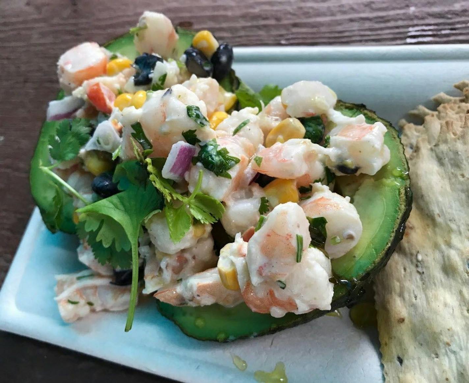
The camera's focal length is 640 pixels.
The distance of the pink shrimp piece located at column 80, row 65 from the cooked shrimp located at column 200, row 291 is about 0.11 m.
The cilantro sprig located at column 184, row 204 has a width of 0.02 m.
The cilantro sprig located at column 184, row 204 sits 0.21 m from the camera.
